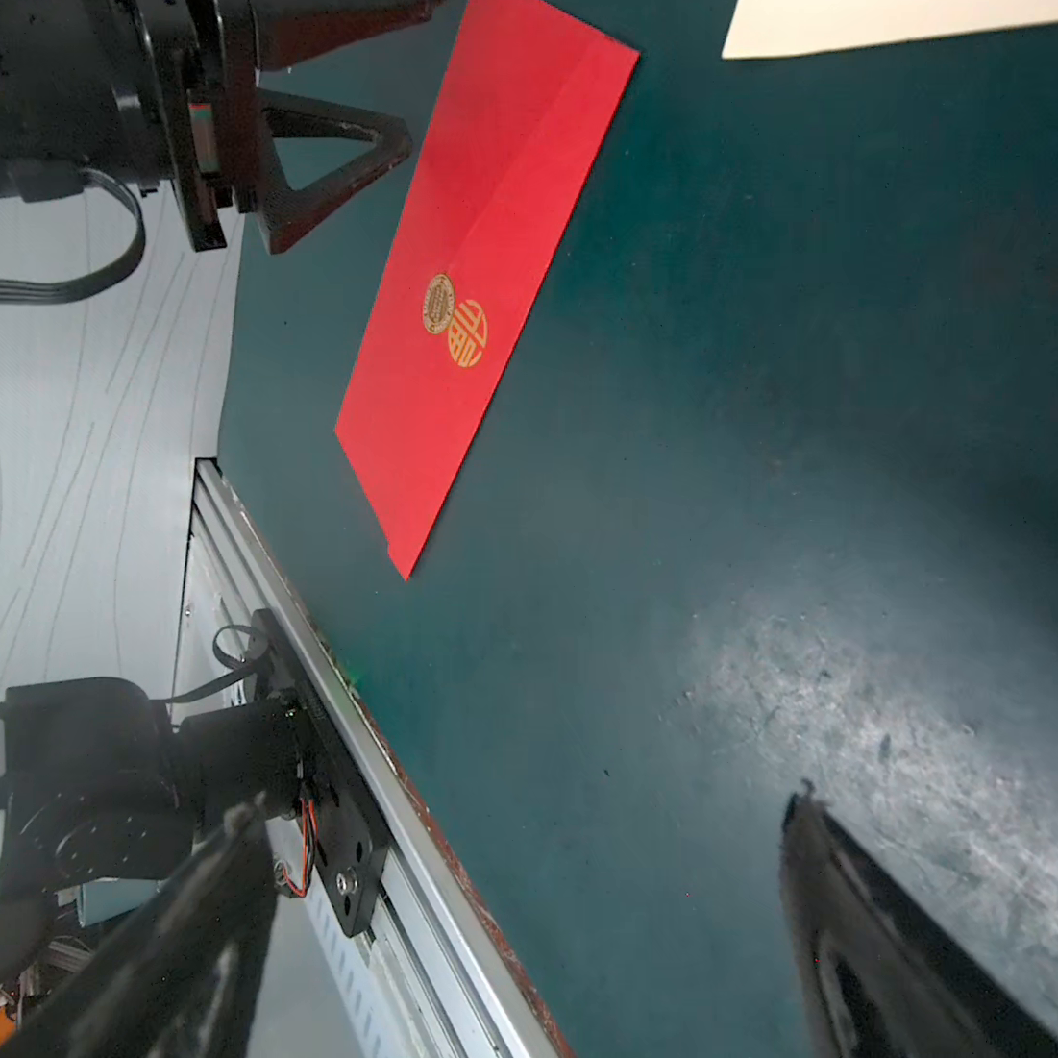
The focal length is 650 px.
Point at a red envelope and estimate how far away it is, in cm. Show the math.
Position in the image: (504, 214)
Edges: (358, 480), (560, 11)
Apparent size = √((560 − 358)² + (480 − 11)²) = 511 px
True size ≈ 21.3 cm
Depth = focal length × true size ÷ apparent size = 650 × 21.3 ÷ 511 = 27.1 cm
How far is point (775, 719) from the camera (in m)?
0.164
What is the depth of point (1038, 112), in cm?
12.4
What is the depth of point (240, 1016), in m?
0.086
